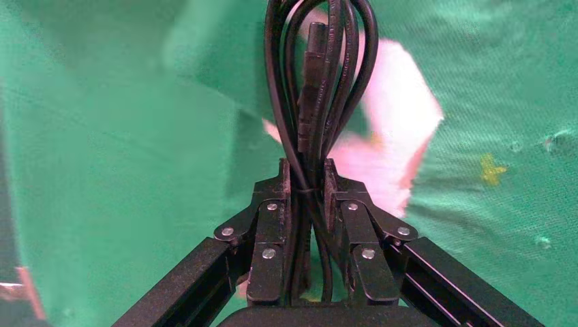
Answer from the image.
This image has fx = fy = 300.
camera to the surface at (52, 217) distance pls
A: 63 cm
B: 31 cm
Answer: B
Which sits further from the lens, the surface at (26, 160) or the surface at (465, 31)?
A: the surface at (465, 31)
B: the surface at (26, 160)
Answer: B
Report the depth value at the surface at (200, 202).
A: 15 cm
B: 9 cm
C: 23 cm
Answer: C
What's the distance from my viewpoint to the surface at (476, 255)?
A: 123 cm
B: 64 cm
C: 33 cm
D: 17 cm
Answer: D
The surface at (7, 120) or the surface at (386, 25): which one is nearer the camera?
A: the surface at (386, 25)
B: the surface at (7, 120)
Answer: A
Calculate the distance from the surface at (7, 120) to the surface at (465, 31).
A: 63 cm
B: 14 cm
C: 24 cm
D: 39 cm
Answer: D
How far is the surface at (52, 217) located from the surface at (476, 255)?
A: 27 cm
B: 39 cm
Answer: B
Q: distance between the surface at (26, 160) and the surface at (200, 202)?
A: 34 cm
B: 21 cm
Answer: B
